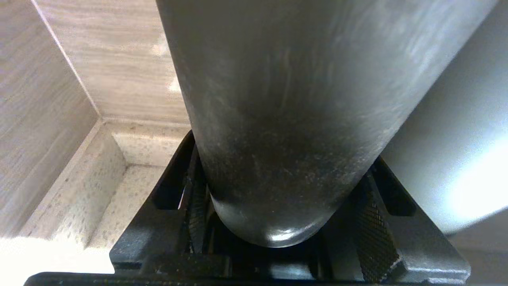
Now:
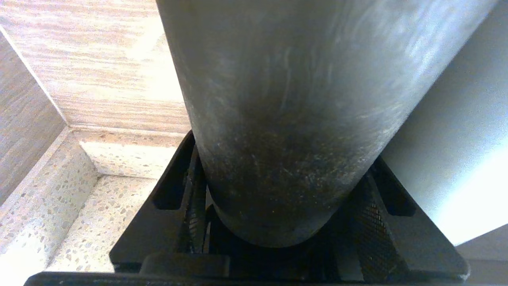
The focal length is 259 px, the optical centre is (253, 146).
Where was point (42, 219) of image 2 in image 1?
[83, 202]
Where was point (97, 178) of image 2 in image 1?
[125, 167]
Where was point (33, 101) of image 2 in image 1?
[73, 96]
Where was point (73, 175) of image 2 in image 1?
[106, 164]
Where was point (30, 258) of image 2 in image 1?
[74, 236]
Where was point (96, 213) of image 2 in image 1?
[126, 199]
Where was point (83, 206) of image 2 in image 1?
[114, 193]
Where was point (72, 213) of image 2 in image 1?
[106, 199]
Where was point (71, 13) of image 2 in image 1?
[113, 15]
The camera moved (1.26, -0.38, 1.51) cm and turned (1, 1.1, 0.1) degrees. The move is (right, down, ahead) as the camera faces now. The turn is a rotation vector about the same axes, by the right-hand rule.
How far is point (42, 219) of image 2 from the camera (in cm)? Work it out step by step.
Same point in image 1: (83, 202)
Lens distortion: small
Corrected for the turn = (83, 202) rotated by (-1, -1.1, -0.1) degrees = (75, 208)
Shift in x = 75 − 42 = 33 px
Pixels from centre = 75 − 253 = -178 px
Depth = (focal length × move right − pixels from centre × move ahead) / shift = (259 × 1.26 − (-178) × 1.51) / 33 = (326.34 − (-268.78)) / 33 = 595.12 / 33 = 18.0 cm
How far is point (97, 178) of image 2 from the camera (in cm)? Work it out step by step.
Same point in image 1: (125, 167)
Lens distortion: small
Corrected for the turn = (125, 167) rotated by (-1, -1.1, -0.1) degrees = (119, 172)
Shift in x = 119 − 97 = 22 px
Pixels from centre = 119 − 253 = -134 px
Depth = (focal length × move right − pixels from centre × move ahead) / shift = (259 × 1.26 − (-134) × 1.51) / 22 = (326.34 − (-202.34)) / 22 = 528.68 / 22 = 24.0 cm
